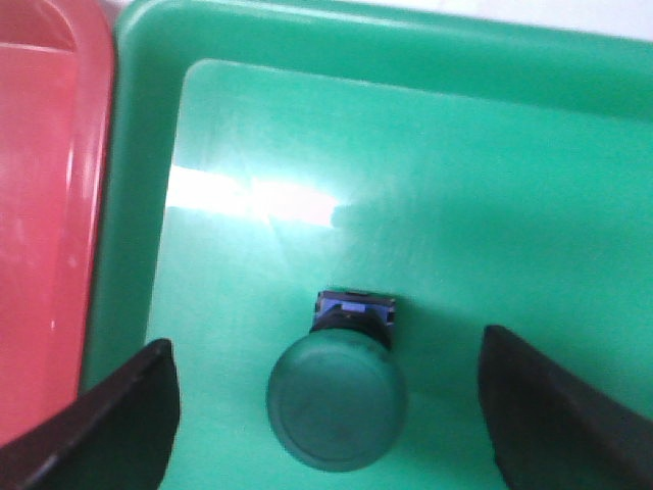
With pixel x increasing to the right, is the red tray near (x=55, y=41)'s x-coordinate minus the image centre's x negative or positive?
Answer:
Negative
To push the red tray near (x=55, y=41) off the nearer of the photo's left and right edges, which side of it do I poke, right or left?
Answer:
Right
